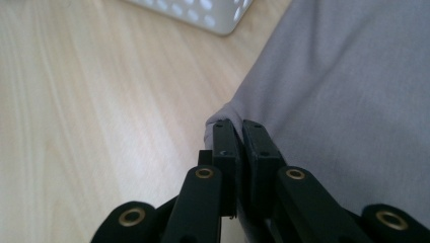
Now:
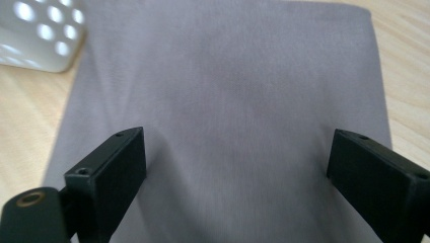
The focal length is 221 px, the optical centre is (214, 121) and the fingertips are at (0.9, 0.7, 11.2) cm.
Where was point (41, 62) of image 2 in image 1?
[218, 20]
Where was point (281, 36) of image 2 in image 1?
out of view
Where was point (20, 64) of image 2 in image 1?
[196, 20]
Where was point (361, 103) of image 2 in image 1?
out of view
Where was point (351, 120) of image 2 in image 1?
out of view
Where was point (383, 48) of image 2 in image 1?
out of view
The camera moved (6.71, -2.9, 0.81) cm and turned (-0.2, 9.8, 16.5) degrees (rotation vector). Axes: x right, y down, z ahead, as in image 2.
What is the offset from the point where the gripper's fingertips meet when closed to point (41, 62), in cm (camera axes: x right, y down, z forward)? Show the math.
Same point in image 1: (218, 20)
Lens distortion: small
Without the rotation = (218, 20) rotated by (0.2, -9.8, -16.5) degrees = (151, 25)
Disparity in x = 151 - 41 = 110 px
Pixels from centre = 151 - 214 = -63 px
Depth = (focal length · move right - pixels from centre · move ahead) / disparity = (221 · 6.71 - (-63) · 0.81) / 110 = (1482.91 - (-51.03)) / 110 = 1533.94 / 110 = 13.9 cm
Right of the camera = (x - centre x) · depth / focal length = (41 - 214) · 13.9 / 221 = -10.9 cm
Down from the camera = (y - centre y) · depth / focal length = (62 - 121) · 13.9 / 221 = -3.7 cm
From the fingertips = (right, down, depth) - fingertips = (-10.9, -3.7, 13.9) - (0.9, 0.7, 11.2) = (-11.8, -4.4, 2.7) cm
Between the fingers? no
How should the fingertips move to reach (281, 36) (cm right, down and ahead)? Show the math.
Same point in image 1: out of view, so can't triangulate
Depth by eye ≈ 16.0 cm
Right of the camera = (x - centre x) · depth / focal length = (281 - 214) · 16.0 / 221 = 4.9 cm
Down from the camera = (y - centre y) · depth / focal length = (36 - 121) · 16.0 / 221 = -6.2 cm
From the fingertips = (right, down, depth) - fingertips = (4.9, -6.2, 16.0) - (0.9, 0.7, 11.2) = (4.0, -6.9, 4.8) cm
Between the fingers? no
